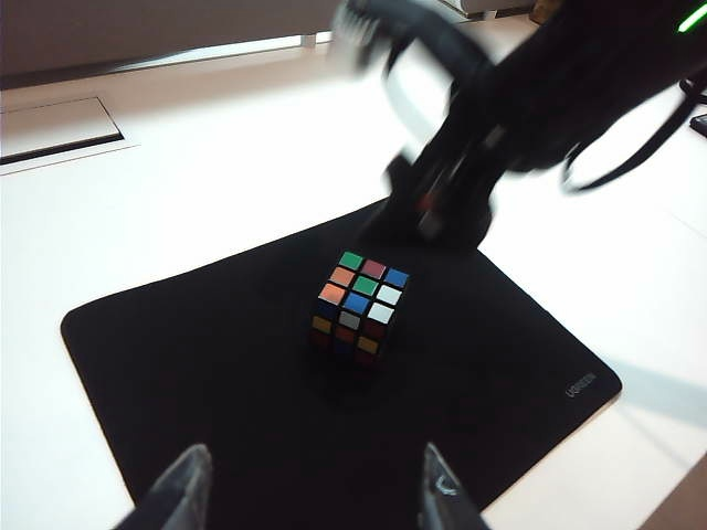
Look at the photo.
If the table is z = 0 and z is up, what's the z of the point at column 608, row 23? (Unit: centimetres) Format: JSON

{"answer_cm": 27.6}

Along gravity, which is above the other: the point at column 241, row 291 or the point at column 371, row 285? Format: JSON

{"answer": "point at column 371, row 285"}

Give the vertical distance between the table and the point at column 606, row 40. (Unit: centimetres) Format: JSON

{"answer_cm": 27.0}

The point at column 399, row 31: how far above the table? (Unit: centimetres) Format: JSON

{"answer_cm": 23.8}

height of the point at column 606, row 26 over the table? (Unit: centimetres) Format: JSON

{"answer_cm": 27.5}

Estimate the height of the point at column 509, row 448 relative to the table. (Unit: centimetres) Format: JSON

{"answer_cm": 0.0}

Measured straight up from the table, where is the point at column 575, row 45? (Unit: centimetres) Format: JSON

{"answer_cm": 26.3}

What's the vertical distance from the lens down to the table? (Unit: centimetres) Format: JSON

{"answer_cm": 34.4}

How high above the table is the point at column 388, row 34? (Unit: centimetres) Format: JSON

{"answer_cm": 23.5}

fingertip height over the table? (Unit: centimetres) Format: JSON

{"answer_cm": 24.9}

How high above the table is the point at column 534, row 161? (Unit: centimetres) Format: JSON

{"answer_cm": 20.5}

